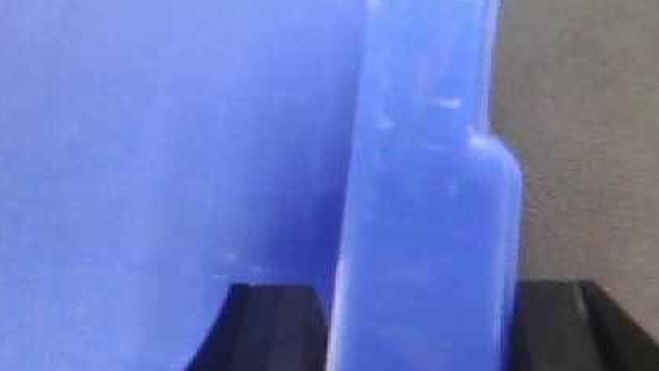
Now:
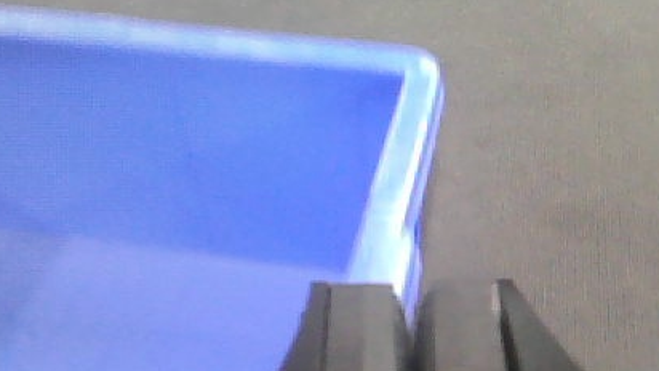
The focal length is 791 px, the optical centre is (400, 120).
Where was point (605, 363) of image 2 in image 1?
[658, 110]
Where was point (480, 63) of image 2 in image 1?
out of view
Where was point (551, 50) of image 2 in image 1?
out of view
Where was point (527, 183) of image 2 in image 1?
out of view
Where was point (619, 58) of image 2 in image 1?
out of view
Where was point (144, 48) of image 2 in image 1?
out of view
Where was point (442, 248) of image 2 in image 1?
out of view
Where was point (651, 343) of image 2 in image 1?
out of view
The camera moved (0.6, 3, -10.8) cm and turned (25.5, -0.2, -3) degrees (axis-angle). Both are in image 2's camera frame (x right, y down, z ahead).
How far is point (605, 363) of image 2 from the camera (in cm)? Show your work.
Same point in image 1: (658, 110)
Lens distortion: small
Corrected for the turn = (658, 110) rotated by (-25.5, 0.2, 3) degrees = (679, 501)
Parallax in y = 501 - 363 = 138 px
Pixels from centre = 501 - 120 = 381 px
Depth = (focal length · move down - pixels from centre · move ahead) / parallax = (791 · 3 - 381 · (-10.8)) / 138 = (2373 - (-4114.8)) / 138 = 6487.8 / 138 = 47.0 cm
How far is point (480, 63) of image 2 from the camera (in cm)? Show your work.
Same point in image 1: out of view, so can't triangulate
Depth by eye ≈ 68.2 cm
